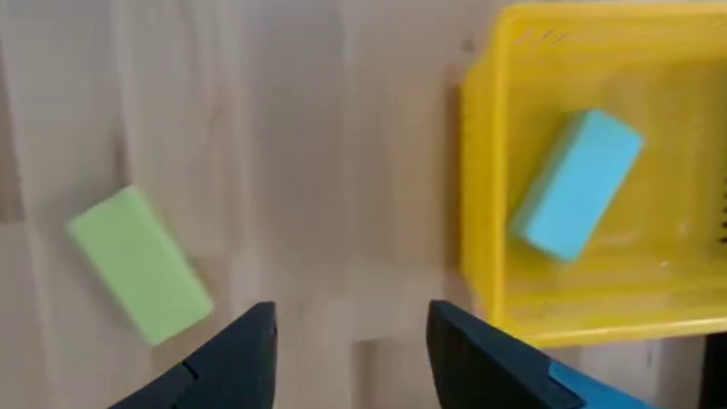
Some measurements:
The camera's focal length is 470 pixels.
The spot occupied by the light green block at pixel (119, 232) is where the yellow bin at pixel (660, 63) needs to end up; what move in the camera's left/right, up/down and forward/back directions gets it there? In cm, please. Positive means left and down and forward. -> [23.1, 7.6, -2.3]
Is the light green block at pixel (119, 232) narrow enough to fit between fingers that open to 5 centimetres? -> yes
